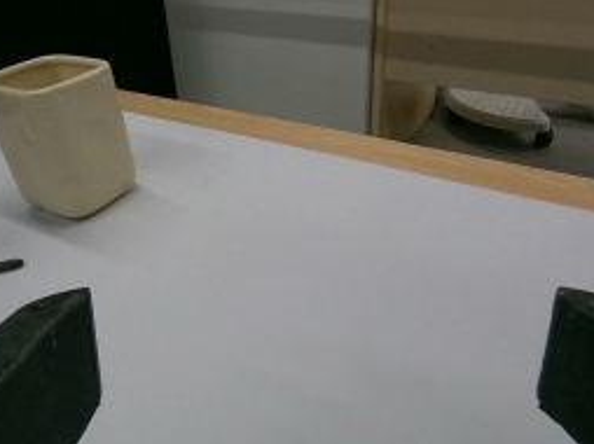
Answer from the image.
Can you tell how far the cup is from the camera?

13.7 in

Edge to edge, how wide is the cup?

3.8 in

